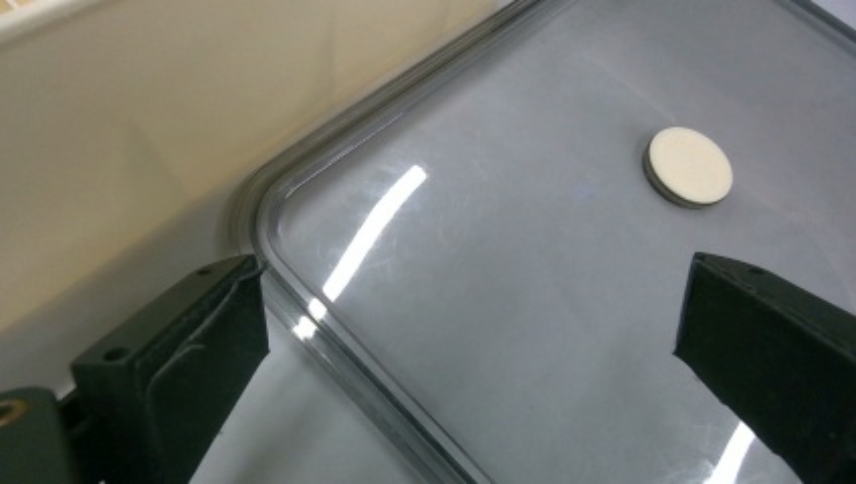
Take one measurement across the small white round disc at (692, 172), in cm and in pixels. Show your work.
Physical span ≈ 3.5 cm
Edges: (655, 135), (719, 199)
Apparent span = √((719 − 655)² + (199 − 135)²) = 91 px
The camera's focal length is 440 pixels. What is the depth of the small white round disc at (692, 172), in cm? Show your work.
Depth = focal length × physical span / apparent span = 440 × 3.5 / 91 = 16.9 cm
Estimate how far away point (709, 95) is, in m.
0.198
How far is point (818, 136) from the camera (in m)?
0.199
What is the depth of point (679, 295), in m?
0.156
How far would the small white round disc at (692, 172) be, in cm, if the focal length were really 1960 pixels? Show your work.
Depth = focal length × physical span / apparent span = 1960 × 3.5 / 91 = 75.4 cm
